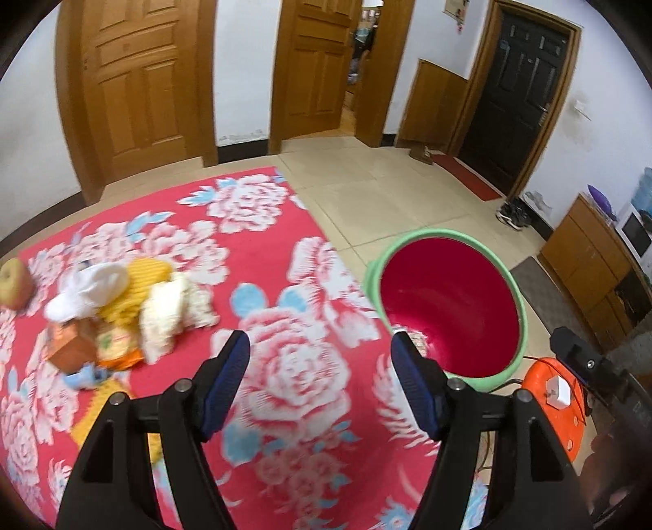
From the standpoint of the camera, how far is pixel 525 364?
769 millimetres

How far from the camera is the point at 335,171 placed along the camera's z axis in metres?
1.527

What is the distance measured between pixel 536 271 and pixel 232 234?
1.750 m

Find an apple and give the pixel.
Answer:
[14,285]

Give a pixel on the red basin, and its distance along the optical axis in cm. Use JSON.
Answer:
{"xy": [448, 306], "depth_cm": 43.5}

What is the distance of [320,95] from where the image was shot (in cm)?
170.6

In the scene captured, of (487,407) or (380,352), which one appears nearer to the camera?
(487,407)

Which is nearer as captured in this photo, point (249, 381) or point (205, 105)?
point (249, 381)

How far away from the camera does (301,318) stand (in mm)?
220

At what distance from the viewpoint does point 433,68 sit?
4.648 feet

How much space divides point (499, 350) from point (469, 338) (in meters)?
0.104

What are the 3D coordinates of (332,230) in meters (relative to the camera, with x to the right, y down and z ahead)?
(0.044, -0.180, 1.145)

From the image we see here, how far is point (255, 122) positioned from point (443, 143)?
1.917m

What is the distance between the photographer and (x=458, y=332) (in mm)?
433

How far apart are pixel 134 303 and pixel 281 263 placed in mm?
152

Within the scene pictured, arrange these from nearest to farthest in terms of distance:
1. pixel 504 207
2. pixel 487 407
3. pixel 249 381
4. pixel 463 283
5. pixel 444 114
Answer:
pixel 487 407, pixel 249 381, pixel 463 283, pixel 504 207, pixel 444 114

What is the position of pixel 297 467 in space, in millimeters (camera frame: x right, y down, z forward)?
(-18, 140, 137)

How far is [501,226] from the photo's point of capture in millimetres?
1467

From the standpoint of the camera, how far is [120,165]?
1180mm
